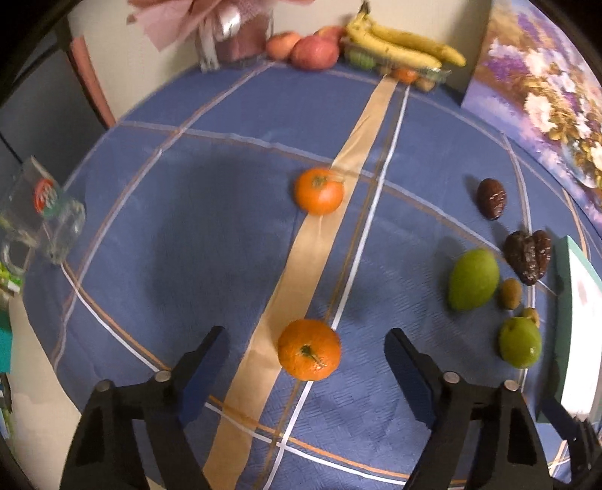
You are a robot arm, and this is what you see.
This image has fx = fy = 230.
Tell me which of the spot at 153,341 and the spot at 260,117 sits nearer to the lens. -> spot at 153,341
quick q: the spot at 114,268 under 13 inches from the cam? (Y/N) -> Y
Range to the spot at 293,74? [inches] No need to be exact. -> 11
